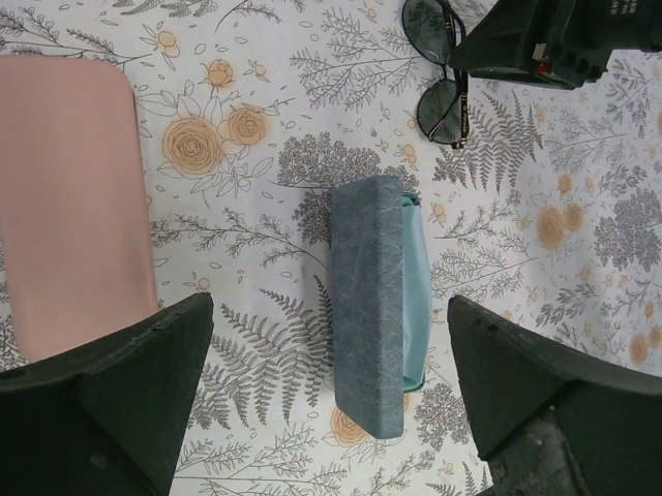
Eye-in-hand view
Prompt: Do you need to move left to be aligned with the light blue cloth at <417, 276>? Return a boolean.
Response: false

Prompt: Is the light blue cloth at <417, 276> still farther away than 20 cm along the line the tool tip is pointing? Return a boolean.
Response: false

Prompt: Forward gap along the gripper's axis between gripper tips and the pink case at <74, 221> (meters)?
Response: 0.068

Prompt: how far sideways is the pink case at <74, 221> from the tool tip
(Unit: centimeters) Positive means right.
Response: -13.6

